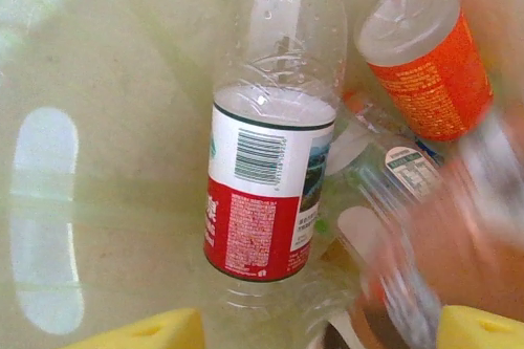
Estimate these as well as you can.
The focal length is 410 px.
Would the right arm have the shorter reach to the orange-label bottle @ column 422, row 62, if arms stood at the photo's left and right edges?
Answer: Yes
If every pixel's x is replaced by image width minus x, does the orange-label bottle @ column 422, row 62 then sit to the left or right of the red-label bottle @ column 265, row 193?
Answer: Left
